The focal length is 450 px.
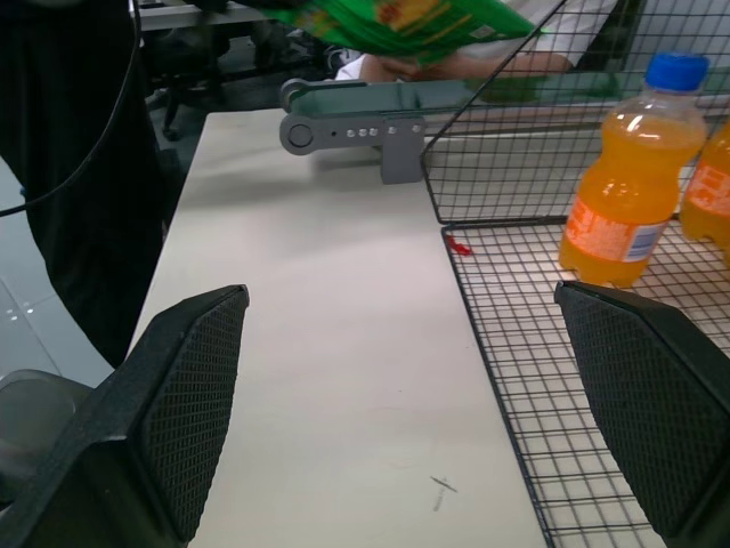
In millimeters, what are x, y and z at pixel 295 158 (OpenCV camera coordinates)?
(-72, -126, 501)

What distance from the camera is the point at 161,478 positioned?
60 mm

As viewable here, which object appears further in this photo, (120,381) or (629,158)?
(629,158)

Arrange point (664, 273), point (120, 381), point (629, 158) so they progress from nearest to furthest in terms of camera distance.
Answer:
point (120, 381)
point (629, 158)
point (664, 273)

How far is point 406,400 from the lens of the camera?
26.4 cm

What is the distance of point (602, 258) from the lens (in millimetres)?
315

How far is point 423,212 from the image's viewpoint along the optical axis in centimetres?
41.5

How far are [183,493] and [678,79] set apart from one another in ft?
1.02

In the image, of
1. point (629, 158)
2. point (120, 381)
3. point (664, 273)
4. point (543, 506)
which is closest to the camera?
point (120, 381)

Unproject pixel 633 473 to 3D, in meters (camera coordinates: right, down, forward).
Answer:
(0.046, 0.034, 0.074)

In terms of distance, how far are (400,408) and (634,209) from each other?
0.20 metres

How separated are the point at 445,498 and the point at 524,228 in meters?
0.25

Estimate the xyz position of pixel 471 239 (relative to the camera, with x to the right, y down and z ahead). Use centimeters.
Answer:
(9.5, -2.7, 38.4)

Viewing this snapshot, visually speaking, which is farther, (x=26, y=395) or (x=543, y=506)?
(x=26, y=395)

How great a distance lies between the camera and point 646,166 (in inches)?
10.78

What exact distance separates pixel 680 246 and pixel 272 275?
13.32 inches

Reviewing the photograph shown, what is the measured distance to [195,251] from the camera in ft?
1.23

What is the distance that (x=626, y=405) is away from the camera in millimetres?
76

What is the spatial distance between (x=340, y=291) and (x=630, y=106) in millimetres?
225

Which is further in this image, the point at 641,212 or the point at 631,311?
the point at 641,212

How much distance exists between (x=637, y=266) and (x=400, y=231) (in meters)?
0.18

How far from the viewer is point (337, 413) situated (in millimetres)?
257

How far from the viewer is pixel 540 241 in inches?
15.01
